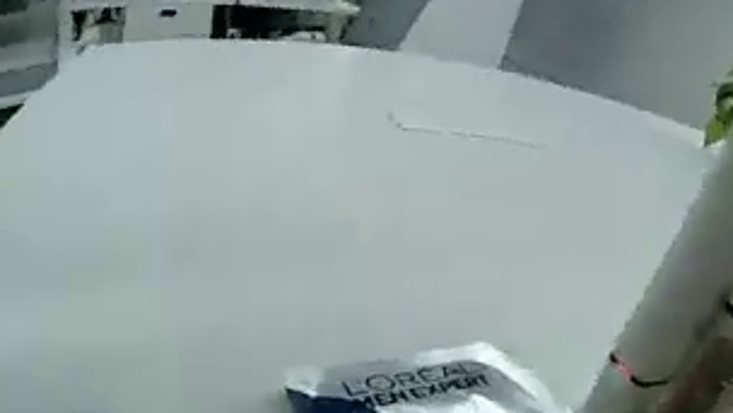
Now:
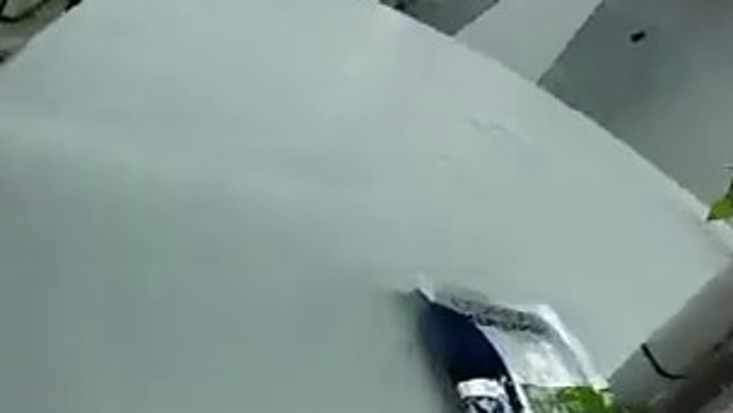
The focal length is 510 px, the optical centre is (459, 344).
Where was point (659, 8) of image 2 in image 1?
out of view
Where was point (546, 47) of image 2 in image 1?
[495, 27]
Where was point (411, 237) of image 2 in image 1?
[299, 316]
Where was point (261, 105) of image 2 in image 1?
[132, 218]
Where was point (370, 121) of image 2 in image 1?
[261, 186]
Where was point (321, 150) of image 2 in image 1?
[196, 246]
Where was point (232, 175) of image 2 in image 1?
[91, 319]
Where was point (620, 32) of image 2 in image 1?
out of view
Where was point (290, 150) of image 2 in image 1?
[158, 262]
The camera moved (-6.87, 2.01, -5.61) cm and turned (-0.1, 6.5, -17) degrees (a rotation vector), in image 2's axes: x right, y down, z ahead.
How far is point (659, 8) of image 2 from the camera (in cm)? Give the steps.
Match in image 1: out of view, so can't triangulate
Depth ≈ 288.8 cm
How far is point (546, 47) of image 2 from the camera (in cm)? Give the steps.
Match in image 1: (495, 27)
Lens distortion: too large to triangulate
Depth ≈ 278.9 cm
